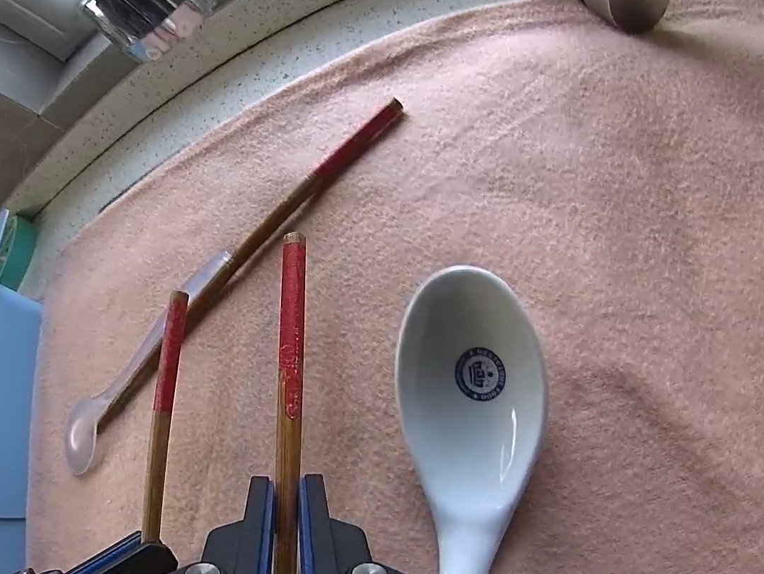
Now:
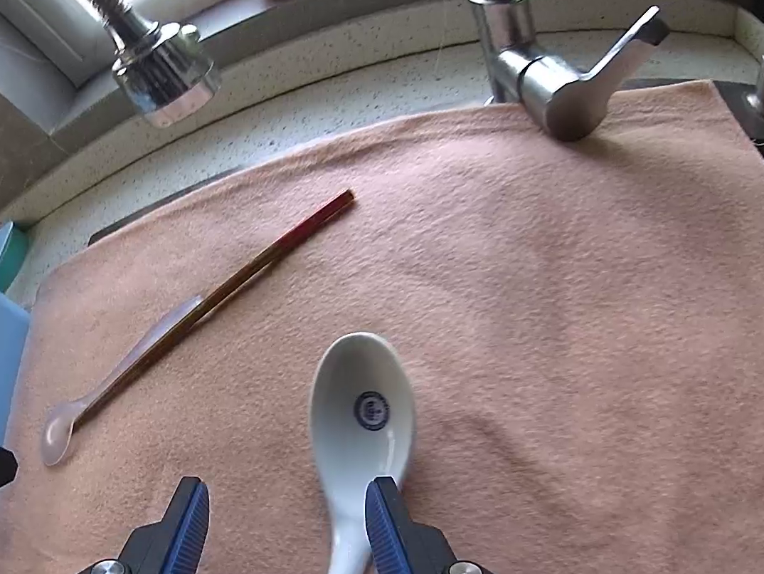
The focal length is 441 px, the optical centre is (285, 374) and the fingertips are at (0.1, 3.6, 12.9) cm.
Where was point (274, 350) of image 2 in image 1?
[332, 304]
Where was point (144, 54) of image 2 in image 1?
out of view
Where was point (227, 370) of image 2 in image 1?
[273, 337]
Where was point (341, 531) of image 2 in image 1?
[451, 539]
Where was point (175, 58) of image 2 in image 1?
out of view
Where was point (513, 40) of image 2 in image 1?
out of view
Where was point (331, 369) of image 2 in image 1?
[422, 322]
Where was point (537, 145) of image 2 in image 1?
[604, 36]
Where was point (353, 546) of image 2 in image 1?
[469, 557]
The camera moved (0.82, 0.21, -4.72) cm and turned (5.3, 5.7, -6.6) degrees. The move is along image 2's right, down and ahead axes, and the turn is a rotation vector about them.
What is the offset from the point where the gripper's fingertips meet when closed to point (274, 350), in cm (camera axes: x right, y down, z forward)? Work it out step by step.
Same point in image 1: (332, 304)
Lens distortion: small
Corrected for the turn = (332, 304) rotated by (-5.3, -5.7, 6.6) degrees = (293, 349)
Parallax in x = 293 − 274 = 19 px
Pixels from centre = 293 − 285 = 8 px
Depth = (focal length × move right − pixels from centre × move ahead) ÷ parallax = (441 × 0.82 − 8 × (-4.72)) ÷ 19 = (361.62 − (-37.76)) ÷ 19 = 399.38 ÷ 19 = 21.0 cm
Right of the camera = (x − centre x) × depth ÷ focal length = (274 − 285) × 21.0 ÷ 441 = -0.5 cm
Down from the camera = (y − centre y) × depth ÷ focal length = (350 − 374) × 21.0 ÷ 441 = -1.1 cm
From the fingertips = (right, down, depth) − fingertips = (-0.5, -1.1, 21.0) − (0.1, 3.6, 12.9) = (-0.6, -4.7, 8.1) cm
Between the fingers? no
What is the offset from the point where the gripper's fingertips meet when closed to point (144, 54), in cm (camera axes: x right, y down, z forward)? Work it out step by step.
Same point in image 1: out of view, so can't triangulate
Depth ≈ 16.9 cm
Right of the camera ≈ -7.1 cm
Down from the camera ≈ -16.0 cm
From the fingertips = (right, down, depth) − fingertips = (-7.1, -16.0, 16.9) − (0.1, 3.6, 12.9) = (-7.2, -19.6, 4.0) cm
Between the fingers? no
